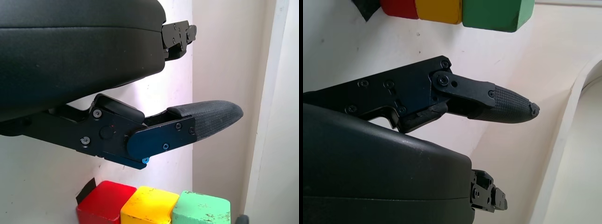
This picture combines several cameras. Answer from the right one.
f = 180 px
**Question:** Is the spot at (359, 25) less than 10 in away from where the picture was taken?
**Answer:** yes

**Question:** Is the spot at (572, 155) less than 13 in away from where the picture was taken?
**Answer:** no

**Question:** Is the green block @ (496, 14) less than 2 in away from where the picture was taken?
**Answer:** no

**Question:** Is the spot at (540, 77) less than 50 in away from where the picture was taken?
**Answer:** yes

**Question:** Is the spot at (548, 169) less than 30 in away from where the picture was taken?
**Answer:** yes

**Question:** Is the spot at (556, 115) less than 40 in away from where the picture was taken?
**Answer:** yes

